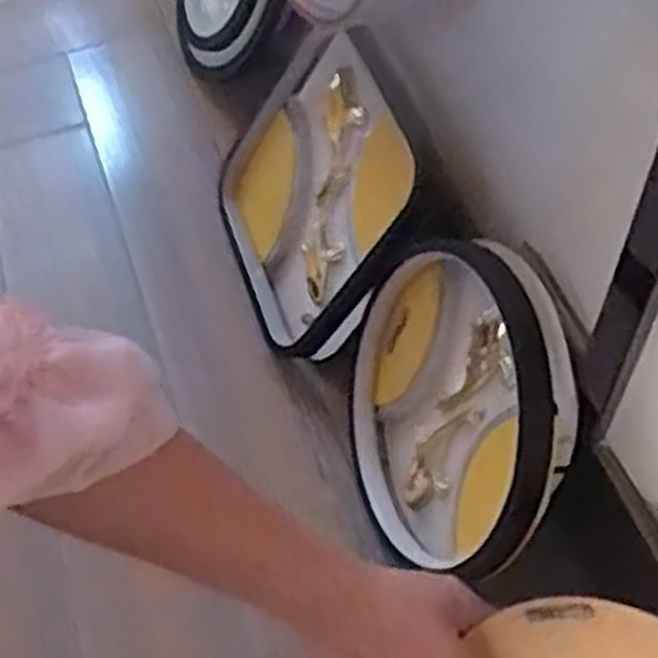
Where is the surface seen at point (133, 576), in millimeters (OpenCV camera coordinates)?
(-115, 145, 570)

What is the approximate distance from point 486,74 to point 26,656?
0.428m

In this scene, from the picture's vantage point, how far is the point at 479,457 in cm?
55.7

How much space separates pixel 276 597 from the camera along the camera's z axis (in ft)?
1.537

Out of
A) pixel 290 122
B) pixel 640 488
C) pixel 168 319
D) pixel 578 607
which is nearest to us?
pixel 578 607

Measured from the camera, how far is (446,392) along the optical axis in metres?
0.598

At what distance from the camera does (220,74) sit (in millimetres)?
867

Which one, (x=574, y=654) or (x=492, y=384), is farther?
(x=492, y=384)

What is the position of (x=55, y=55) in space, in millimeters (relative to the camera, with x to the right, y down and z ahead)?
(-264, -264, 921)

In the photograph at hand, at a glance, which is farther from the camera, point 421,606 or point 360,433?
point 360,433

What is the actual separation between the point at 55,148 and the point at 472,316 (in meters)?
0.439

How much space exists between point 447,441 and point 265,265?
22.5 centimetres

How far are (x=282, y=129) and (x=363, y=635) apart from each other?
42.5 centimetres

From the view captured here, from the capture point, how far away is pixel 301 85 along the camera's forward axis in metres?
0.753

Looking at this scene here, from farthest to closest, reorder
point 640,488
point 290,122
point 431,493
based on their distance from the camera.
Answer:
point 290,122 > point 431,493 > point 640,488

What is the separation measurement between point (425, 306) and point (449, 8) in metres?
0.179

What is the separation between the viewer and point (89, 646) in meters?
0.566

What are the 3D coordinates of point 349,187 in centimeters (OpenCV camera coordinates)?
(1.4, -9.8, 67.7)

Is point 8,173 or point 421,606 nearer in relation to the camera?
point 421,606

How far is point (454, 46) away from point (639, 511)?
27.7cm

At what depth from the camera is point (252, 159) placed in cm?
80.1

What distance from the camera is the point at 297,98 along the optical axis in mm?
756

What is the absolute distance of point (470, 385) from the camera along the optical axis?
578mm
